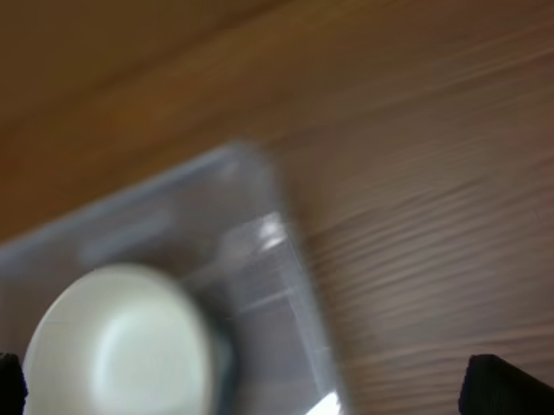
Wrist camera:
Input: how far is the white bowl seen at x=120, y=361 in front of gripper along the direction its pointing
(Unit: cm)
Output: roughly 27.6 cm
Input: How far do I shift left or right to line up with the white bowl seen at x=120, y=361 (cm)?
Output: left: 10.7 cm
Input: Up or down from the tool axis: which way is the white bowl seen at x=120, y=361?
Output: down
